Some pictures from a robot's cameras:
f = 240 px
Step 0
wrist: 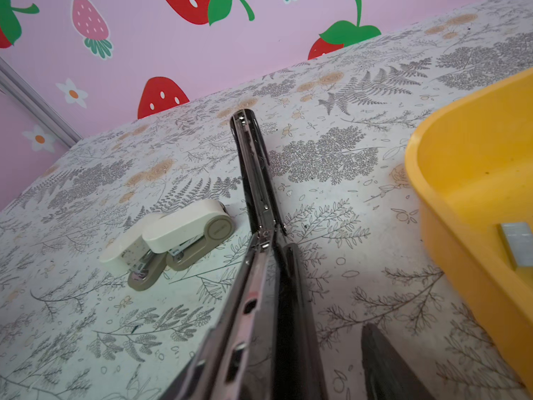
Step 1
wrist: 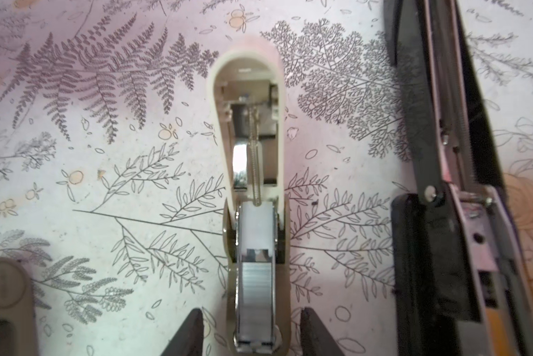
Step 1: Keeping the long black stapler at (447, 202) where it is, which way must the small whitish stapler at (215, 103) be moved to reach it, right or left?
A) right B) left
A) right
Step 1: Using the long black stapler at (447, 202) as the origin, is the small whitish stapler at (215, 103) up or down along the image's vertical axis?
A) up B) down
A) up
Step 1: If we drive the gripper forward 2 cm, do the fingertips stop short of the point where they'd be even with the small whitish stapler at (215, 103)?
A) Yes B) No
B) No
